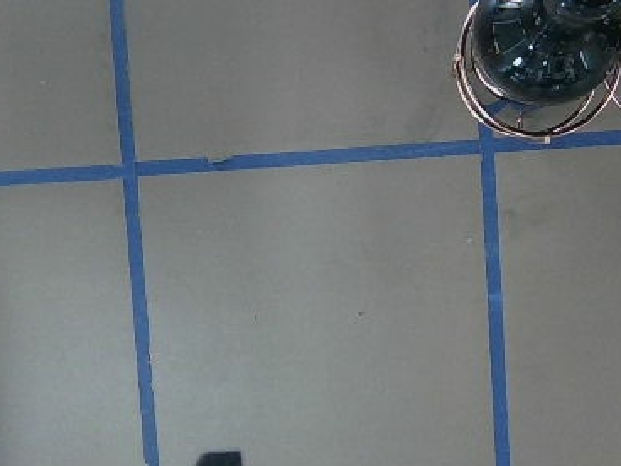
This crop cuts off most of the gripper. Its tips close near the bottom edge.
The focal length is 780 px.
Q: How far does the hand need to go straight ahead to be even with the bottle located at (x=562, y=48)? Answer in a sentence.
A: The remaining forward travel before the fingers are even with the bottle located at (x=562, y=48) is 19.0 cm.
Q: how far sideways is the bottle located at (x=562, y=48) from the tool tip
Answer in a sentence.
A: The TCP must translate sideways to align with the bottle located at (x=562, y=48), by 5.0 cm right.
